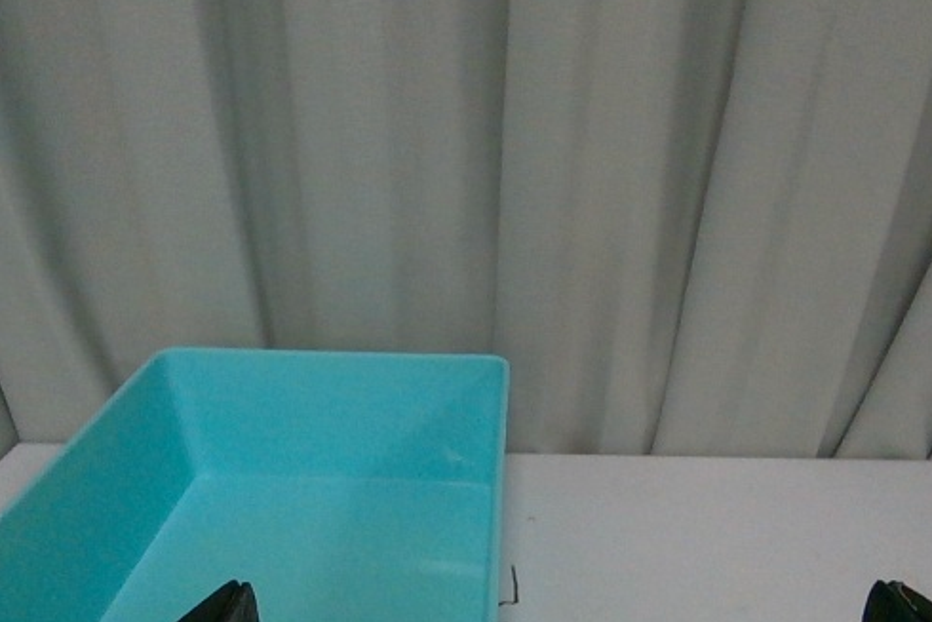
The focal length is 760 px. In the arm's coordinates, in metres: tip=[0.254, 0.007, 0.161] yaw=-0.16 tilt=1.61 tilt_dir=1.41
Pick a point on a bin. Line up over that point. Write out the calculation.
Bin: at (350, 617)
Spot straight below the gripper: below the image
Gap right in the image ≈ -0.081 m
Gap up in the image ≈ 0.260 m
Image right, in the arm's axes = (cos(yaw), sin(yaw)) = (cos(-0.16), sin(-0.16)) = (0.987, -0.159)
Image up, in the arm's axes = (-sin(yaw), cos(yaw)) = (0.159, 0.987)
Move = gap right × image right + gap up × image up = -0.081 × (0.987, -0.159) + 0.260 × (0.159, 0.987) = (-0.039, 0.269) m
Goal = tip + move = (0.254, 0.007) + (-0.039, 0.269) = (0.215, 0.276) m
Distance to move = √((-0.039)² + 0.269²) = 0.272 m
Lined up before the move (within 0.02 m)? 0.272 ≥ 0.02, so no
